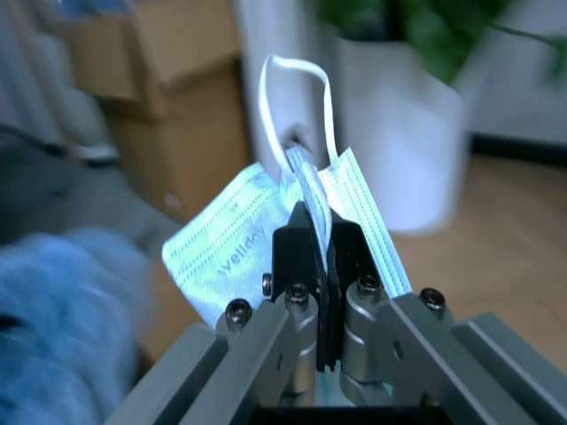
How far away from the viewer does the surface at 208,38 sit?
About 899 mm.

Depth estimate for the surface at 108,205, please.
About 1273 mm.

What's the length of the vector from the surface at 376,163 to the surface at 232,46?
About 549 mm.

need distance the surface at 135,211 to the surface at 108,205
About 178 mm.

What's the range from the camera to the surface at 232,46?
About 950 mm.

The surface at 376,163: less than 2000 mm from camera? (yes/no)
Yes.

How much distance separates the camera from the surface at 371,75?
About 715 mm.

